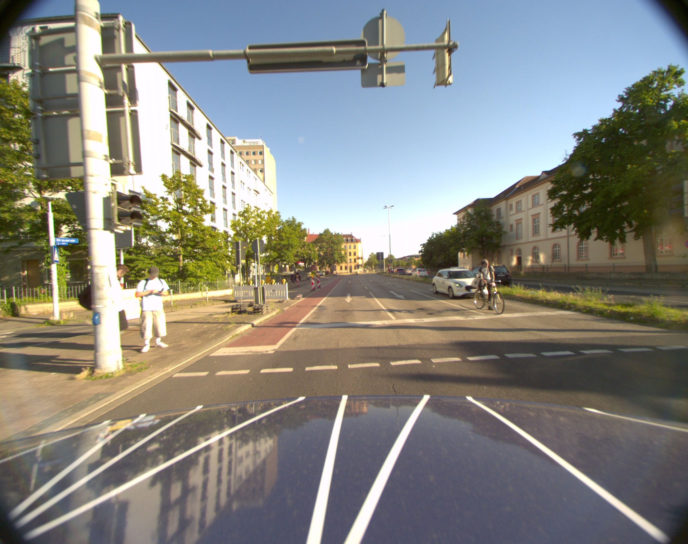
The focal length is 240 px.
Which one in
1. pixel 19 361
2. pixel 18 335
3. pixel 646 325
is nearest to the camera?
pixel 19 361

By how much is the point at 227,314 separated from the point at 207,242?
36.8 feet

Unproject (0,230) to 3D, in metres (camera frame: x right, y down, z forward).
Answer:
(-14.75, -1.88, 10.35)

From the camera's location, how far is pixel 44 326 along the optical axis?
32.0 ft

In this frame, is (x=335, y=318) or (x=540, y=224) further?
(x=540, y=224)

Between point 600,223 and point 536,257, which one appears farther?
point 536,257

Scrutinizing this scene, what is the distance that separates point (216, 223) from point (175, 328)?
2269cm

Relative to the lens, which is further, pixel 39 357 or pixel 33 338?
pixel 33 338

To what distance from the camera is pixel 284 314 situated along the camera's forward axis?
10.5 m

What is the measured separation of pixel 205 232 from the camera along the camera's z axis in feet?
53.3

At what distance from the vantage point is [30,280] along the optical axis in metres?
16.2

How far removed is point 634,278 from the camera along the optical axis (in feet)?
63.2

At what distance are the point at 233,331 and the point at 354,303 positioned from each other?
22.9 feet

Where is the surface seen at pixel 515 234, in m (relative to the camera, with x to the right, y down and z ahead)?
(27.69, -6.48, 39.42)

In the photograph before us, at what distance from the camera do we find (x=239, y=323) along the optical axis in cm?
837

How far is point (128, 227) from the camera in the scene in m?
4.01

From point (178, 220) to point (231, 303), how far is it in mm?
5917

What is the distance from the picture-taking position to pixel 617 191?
1649cm

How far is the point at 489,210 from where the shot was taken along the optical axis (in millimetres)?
41017

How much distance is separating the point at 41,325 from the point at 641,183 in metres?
34.7

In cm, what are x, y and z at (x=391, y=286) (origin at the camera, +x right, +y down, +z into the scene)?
(429, 111, 2227)

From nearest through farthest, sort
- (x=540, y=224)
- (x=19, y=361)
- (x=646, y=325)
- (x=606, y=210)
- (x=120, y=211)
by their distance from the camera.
(x=120, y=211)
(x=19, y=361)
(x=646, y=325)
(x=606, y=210)
(x=540, y=224)

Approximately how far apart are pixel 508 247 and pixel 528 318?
132 ft
